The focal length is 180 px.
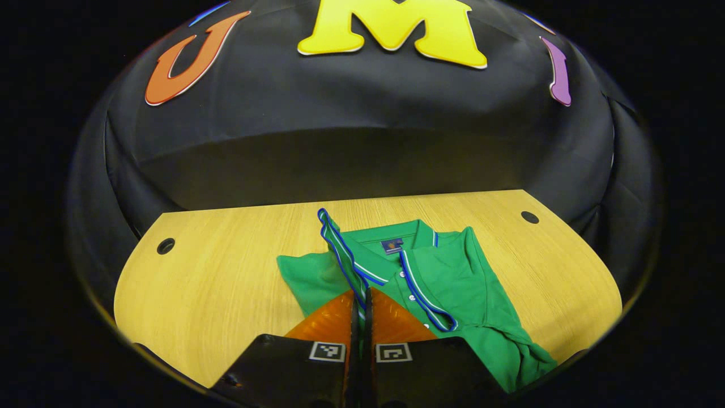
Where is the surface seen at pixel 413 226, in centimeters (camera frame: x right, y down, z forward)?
(7.6, 3.6, 25.7)

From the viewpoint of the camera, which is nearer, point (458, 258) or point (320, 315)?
point (320, 315)

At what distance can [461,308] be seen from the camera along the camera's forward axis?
0.504 feet

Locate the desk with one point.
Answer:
(227, 283)

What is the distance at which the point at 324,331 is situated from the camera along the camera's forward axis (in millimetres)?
79

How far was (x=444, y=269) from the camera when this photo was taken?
0.203 meters

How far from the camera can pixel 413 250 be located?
221mm

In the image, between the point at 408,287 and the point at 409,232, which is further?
the point at 409,232

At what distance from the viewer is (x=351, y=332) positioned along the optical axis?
0.082 meters

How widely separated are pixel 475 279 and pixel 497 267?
0.064 m

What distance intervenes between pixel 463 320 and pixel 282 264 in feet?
0.751

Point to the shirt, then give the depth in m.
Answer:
[453,277], 0.193 m

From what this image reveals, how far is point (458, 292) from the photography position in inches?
6.83

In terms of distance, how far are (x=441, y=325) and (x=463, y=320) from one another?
0.030 meters

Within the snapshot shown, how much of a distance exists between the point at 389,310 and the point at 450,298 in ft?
0.373

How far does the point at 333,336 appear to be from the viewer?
0.074 meters

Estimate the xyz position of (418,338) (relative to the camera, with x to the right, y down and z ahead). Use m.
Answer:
(0.031, 0.081, 0.069)

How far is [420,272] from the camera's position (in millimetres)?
197
